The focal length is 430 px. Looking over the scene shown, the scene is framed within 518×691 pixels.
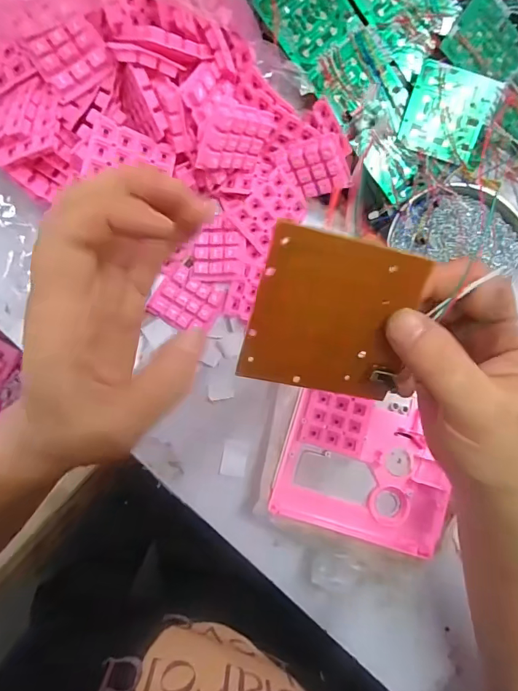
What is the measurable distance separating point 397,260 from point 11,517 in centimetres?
24.8

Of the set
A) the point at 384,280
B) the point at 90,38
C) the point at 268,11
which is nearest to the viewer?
the point at 384,280

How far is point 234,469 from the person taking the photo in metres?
0.37

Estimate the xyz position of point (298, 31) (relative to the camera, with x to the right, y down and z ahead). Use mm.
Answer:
(34, -266, 357)

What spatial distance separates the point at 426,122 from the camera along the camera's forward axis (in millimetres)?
366

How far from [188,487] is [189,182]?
255 mm

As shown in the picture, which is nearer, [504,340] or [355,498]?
[504,340]

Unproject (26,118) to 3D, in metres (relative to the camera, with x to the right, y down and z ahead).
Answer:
(-0.161, -0.159, 0.310)

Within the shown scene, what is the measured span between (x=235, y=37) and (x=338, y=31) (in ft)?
0.30

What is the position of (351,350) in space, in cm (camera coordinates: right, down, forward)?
(4.2, 0.2, 19.1)

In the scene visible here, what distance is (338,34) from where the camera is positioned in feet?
1.17

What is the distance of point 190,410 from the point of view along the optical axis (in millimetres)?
376

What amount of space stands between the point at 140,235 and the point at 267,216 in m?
0.21

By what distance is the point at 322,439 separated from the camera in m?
0.34

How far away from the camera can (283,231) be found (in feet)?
0.53

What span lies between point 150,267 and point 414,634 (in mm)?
366

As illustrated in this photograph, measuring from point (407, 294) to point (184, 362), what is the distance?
101 millimetres

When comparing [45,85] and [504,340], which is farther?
[45,85]

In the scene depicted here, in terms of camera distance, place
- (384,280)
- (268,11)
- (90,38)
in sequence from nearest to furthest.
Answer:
(384,280), (90,38), (268,11)

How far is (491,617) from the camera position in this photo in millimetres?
257

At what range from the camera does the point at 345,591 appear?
12.96 inches

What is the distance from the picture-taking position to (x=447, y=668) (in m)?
0.35

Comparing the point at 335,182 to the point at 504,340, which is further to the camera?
the point at 335,182
